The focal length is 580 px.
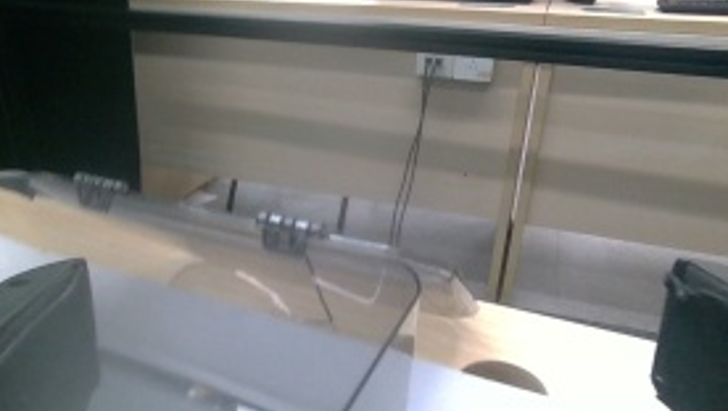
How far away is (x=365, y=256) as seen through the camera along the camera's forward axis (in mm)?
220

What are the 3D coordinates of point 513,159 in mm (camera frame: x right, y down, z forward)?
(348, -107, 1388)

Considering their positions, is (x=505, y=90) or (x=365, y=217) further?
(x=365, y=217)

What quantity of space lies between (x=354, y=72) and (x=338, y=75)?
41 millimetres

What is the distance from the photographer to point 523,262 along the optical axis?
69.00 inches

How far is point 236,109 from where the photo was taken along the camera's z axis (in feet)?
5.11

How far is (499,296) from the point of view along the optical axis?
1.55 m

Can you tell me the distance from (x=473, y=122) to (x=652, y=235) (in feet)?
1.60

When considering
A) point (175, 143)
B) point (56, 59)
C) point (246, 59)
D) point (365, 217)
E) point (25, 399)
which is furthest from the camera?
point (365, 217)

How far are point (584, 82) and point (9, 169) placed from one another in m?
1.38

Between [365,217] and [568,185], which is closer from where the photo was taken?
[568,185]

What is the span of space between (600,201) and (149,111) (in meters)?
1.24

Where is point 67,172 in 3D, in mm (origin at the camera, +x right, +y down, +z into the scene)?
(-749, -84, 1398)

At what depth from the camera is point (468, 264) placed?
1.69m

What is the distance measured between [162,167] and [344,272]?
1.62 m

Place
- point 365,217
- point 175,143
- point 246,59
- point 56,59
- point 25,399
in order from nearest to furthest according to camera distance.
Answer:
point 25,399 → point 56,59 → point 246,59 → point 175,143 → point 365,217

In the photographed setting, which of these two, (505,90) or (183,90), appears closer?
(505,90)

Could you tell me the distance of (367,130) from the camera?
1.46 m

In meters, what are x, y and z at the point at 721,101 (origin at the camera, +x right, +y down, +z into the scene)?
(0.711, -0.206, 1.208)

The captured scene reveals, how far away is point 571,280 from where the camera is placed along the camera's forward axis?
5.485 ft

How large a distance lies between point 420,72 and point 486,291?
0.62 metres

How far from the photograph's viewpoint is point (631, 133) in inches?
50.88

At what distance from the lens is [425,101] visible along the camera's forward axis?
137.9cm
